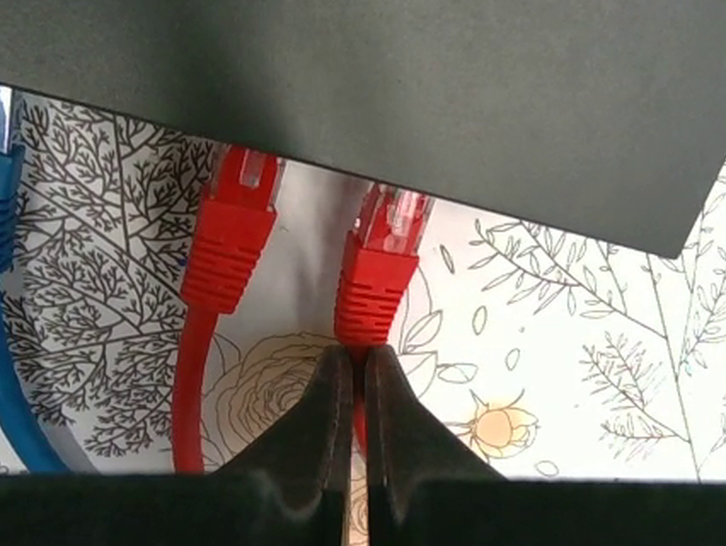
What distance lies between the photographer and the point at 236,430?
15.5cm

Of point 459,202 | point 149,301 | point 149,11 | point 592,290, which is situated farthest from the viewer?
point 592,290

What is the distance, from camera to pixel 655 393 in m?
0.183

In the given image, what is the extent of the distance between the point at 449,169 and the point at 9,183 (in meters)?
0.073

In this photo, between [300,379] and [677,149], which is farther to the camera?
[300,379]

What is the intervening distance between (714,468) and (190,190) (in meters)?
0.175

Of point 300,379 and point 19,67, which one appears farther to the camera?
point 300,379

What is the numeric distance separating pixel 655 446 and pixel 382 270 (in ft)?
0.372

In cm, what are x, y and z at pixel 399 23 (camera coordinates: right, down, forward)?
(0.5, -3.7, 9.9)

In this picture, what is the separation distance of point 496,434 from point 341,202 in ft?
0.255

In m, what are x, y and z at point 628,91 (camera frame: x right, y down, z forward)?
(0.045, -0.030, 0.112)

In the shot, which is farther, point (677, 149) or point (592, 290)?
point (592, 290)

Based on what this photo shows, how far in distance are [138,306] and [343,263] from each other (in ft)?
0.143

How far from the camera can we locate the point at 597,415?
7.14 inches

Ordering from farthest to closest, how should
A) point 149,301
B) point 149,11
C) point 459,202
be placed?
point 149,301, point 459,202, point 149,11

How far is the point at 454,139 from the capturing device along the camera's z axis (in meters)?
0.109

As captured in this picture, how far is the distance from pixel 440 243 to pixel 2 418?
0.317ft

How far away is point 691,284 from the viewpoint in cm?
17.1

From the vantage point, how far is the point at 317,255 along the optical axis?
143mm

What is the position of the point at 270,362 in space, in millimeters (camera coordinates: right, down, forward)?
(-21, 20, 150)

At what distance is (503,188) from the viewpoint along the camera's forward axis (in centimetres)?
11.6

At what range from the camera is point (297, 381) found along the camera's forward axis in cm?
15.4

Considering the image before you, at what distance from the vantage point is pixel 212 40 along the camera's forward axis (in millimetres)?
96
